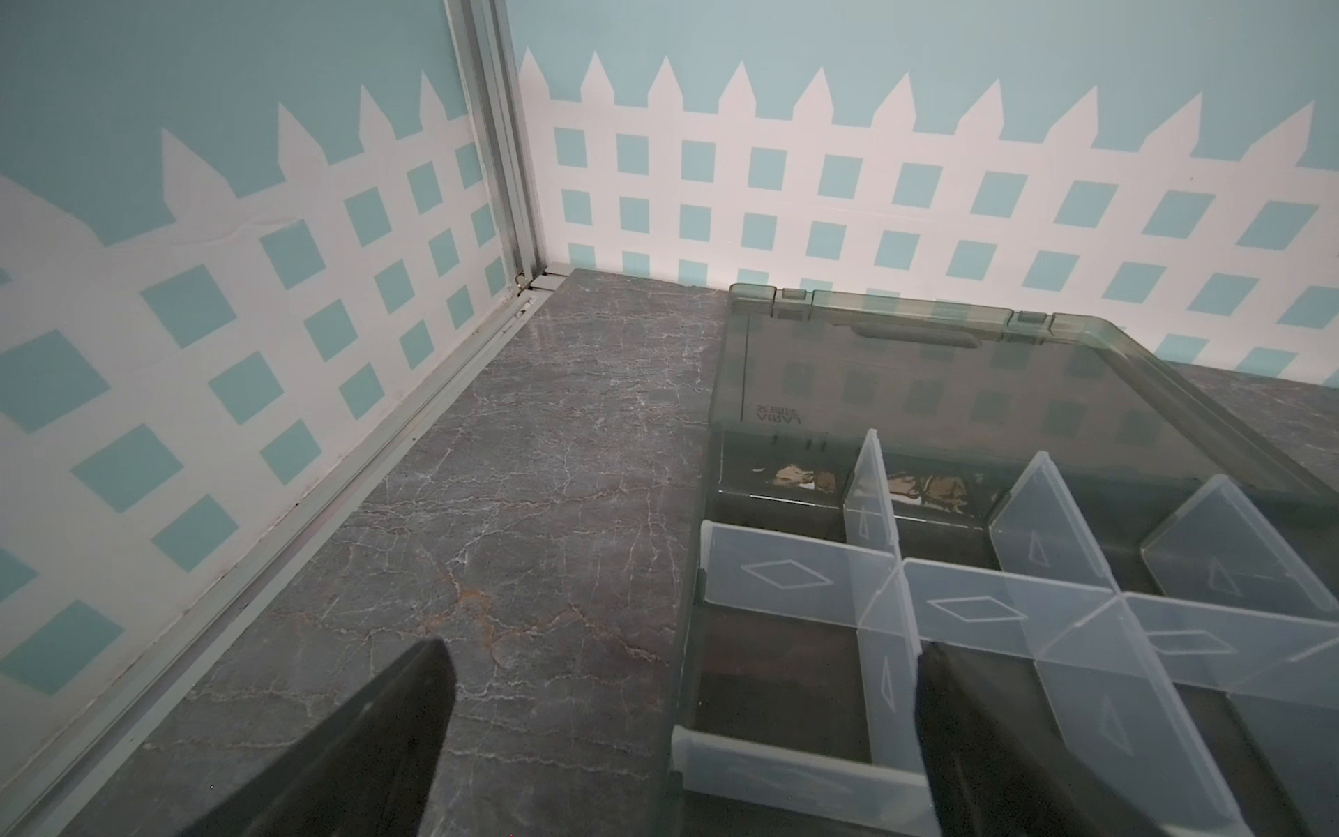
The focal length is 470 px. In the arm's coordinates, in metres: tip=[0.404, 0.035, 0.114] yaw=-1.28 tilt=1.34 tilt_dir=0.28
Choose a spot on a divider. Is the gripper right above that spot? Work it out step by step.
Divider: at (1215, 553)
Spot straight below the gripper: (665, 812)
Gap right in the picture ≈ 0.236 m
Gap up in the picture ≈ 0.072 m
Picture right, in the arm's axes = (cos(yaw), sin(yaw)) = (cos(-1.28), sin(-1.28)) = (0.287, -0.958)
Picture up, in the arm's axes = (-sin(yaw), cos(yaw)) = (0.958, 0.287)
Move = gap right × picture right + gap up × picture up = 0.236 × (0.287, -0.958) + 0.072 × (0.958, 0.287) = (0.137, -0.205) m
Goal = tip + move = (0.404, 0.035) + (0.137, -0.205) = (0.541, -0.170) m
Distance to move = √(0.137² + (-0.205)²) = 0.247 m
Lined up (within 0.02 m)? 0.247 ≥ 0.02, so no
